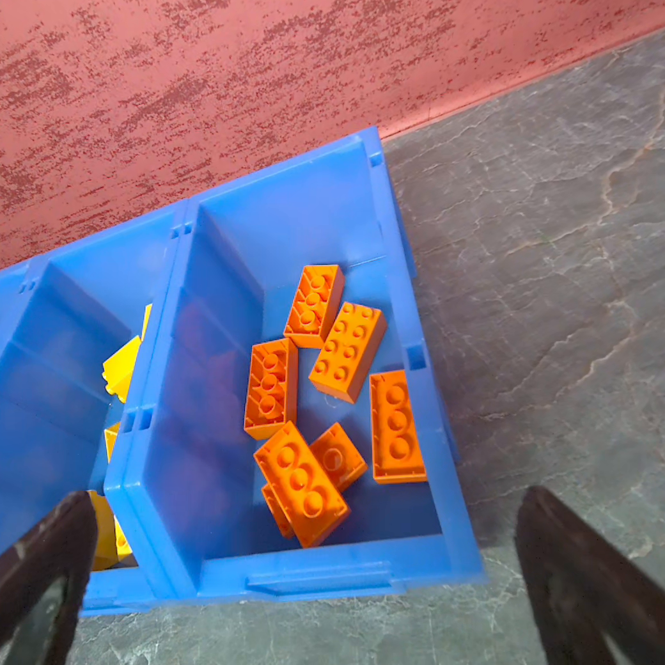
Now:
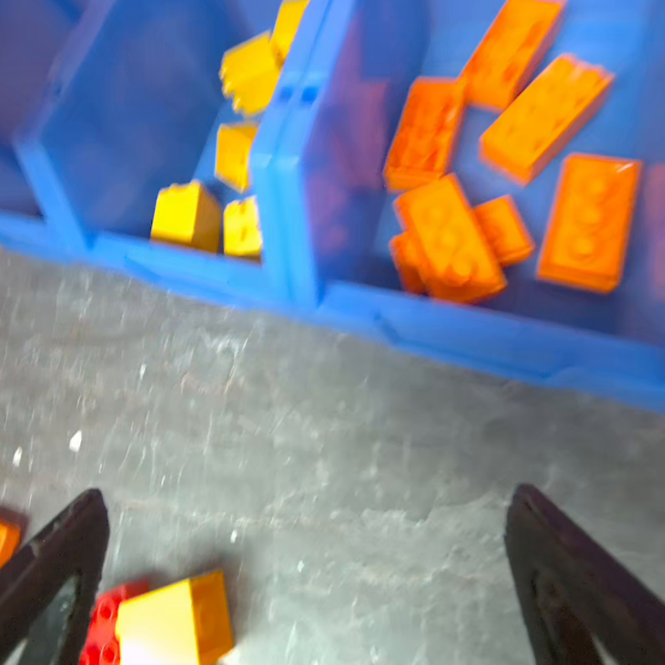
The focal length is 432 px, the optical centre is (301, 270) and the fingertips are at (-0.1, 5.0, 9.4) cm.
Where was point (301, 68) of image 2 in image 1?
[138, 399]
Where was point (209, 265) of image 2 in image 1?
[99, 583]
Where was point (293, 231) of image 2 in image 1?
[156, 536]
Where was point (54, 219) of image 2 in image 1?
out of view
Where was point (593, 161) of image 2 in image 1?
[387, 375]
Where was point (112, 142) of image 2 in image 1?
[1, 485]
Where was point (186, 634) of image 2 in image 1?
out of view
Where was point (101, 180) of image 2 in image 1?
out of view
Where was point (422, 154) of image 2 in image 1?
[271, 405]
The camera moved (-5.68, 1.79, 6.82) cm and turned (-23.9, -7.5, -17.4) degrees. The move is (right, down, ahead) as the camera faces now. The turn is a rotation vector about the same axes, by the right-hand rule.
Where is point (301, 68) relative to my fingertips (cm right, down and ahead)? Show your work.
In image 1: (138, 399)
Lens distortion: small, but non-square pixels can throw off triangulation
Estimated depth ~ 17.8 cm
Right of the camera ~ 0.0 cm
Down from the camera ~ -7.8 cm
Offset = (right, down, depth) - fingertips = (0.0, -7.8, 17.8) - (-0.1, 5.0, 9.4) = (0.1, -12.8, 8.4) cm
Between the fingers? no
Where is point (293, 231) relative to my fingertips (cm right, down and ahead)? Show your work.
In image 1: (156, 536)
Lens distortion: small
Without the rotation = (156, 536) rotated by (23.9, 7.5, 17.4) degrees = (194, 289)
Shift in x = 194 - 293 = -99 px
Pixels from centre = 194 - 301 = -107 px
Depth = (focal length * move right - pixels from centre * move ahead) / shift = (432 * (-5.68) - (-107) * 6.82) / (-99) = (-2453.76 - (-729.74)) / (-99) = -1724.02 / (-99) = 17.4 cm
Right of the camera = (x - centre x) * depth / focal length = (293 - 301) * 17.4 / 432 = -0.3 cm
Down from the camera = (y - centre y) * depth / focal length = (231 - 270) * 17.4 / 432 = -1.6 cm
Offset = (right, down, depth) - fingertips = (-0.3, -1.6, 17.4) - (-0.1, 5.0, 9.4) = (-0.2, -6.6, 8.0) cm
Between the fingers? no
